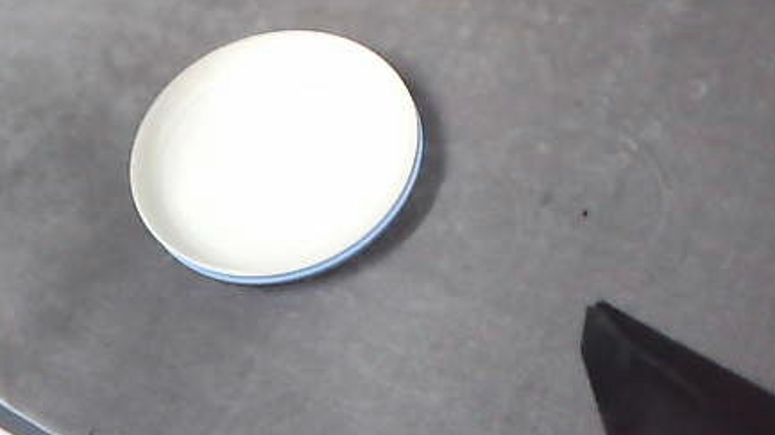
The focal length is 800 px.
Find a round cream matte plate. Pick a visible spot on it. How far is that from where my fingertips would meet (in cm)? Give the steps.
Where the fingertips would meet: at (292, 330), depth ≈ 12.3 cm
Round cream matte plate: at (278, 153), depth ≈ 57.4 cm
Ahead = object depth - fingertip depth = 57.4 - 12.3 = 45.1 cm
Right of the fingertips ≈ -0.7 cm
Down from the fingertips ≈ -1.8 cm
Total distance = sqrt(ahead^2 + right^2 + down^2) = sqrt(45.1^2 + (-0.7)^2 + (-1.8)^2) = 45.1 cm
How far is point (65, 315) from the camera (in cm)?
55.3
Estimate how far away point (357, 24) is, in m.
0.651
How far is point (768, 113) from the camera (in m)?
0.497
